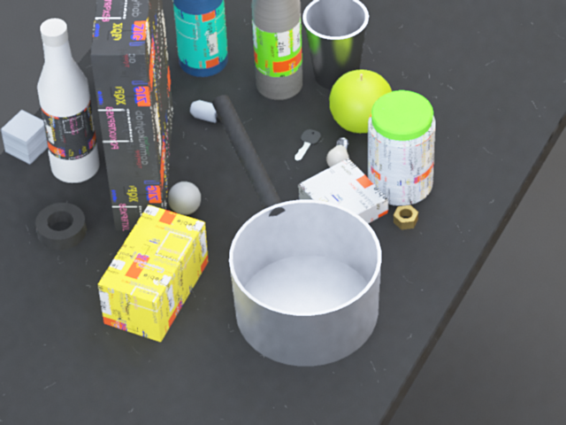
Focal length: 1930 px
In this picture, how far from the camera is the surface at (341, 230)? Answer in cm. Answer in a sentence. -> Along the camera's viewing axis, the surface at (341, 230) is 224 centimetres out.
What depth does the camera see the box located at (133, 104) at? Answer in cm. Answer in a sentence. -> The box located at (133, 104) appears at a camera distance of 217 centimetres.
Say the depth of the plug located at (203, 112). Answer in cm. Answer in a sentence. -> The plug located at (203, 112) appears at a camera distance of 243 centimetres.
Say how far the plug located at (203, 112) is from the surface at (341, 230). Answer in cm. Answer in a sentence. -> The plug located at (203, 112) and the surface at (341, 230) are 30 centimetres apart.
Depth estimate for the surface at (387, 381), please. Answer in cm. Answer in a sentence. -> Along the camera's viewing axis, the surface at (387, 381) is 216 centimetres out.
